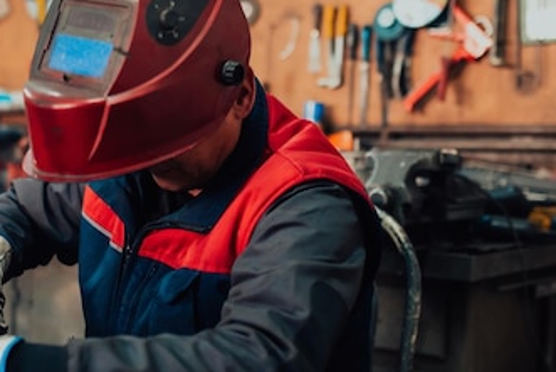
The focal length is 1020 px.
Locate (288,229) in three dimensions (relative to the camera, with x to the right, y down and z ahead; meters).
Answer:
(0.01, 0.05, 1.22)

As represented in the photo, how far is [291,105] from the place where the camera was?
3.07 metres

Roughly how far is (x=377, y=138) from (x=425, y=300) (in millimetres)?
769

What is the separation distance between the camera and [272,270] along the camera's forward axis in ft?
3.84

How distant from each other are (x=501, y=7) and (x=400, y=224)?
2.99 ft

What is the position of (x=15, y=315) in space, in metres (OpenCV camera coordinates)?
(-0.73, 0.36, 2.84)

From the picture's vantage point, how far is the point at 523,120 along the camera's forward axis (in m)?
2.74

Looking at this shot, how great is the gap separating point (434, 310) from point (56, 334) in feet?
3.53

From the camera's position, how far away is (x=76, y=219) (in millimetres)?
1735

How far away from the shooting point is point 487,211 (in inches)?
96.8

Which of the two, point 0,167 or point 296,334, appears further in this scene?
point 0,167

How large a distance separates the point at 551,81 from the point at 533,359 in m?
0.72

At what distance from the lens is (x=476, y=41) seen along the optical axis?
2.76 metres

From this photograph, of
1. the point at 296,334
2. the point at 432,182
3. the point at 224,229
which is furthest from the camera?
the point at 432,182

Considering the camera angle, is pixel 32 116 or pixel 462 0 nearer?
pixel 32 116

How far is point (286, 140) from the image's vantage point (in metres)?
1.42

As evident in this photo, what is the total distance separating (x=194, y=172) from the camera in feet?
4.54

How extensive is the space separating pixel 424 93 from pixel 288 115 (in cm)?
144

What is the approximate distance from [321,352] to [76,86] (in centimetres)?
42

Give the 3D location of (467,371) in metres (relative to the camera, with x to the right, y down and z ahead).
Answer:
(0.41, 0.40, 2.23)

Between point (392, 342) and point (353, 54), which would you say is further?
point (353, 54)

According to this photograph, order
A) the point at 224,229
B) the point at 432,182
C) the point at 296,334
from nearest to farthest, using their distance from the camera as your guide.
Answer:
the point at 296,334 < the point at 224,229 < the point at 432,182

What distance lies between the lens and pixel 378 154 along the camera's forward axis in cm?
220
